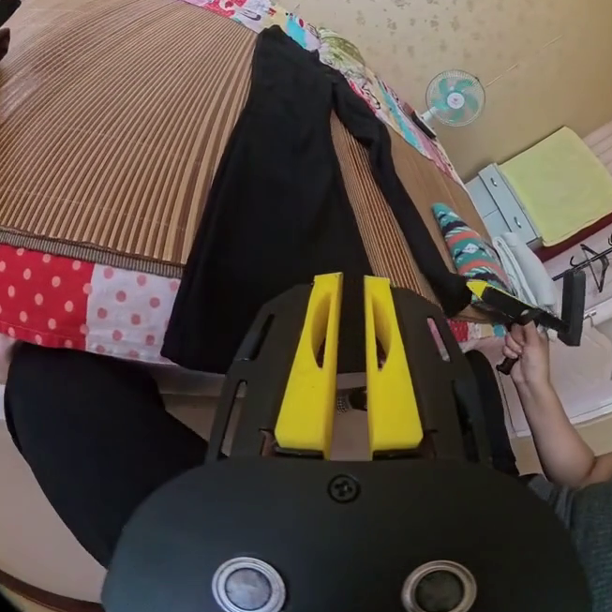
1. Check: the spot at (587, 370) nearer than 4.1 feet to camera? (Y/N)
N.
2. In this picture, how far from the camera is the spot at (496, 184)?
6.6 feet.
3. What's the z-distance of the spot at (441, 121) from the camera?
4.7 feet.
4. Which is nearest the camera out of the spot at (520, 189) and the spot at (196, 152)?
The spot at (196, 152).
5. Is the spot at (572, 188) at a shallower depth than the spot at (393, 383)? (Y/N)
N.
6. Length of the straight line joining the spot at (520, 189) and the spot at (496, 184)?
0.9 feet.
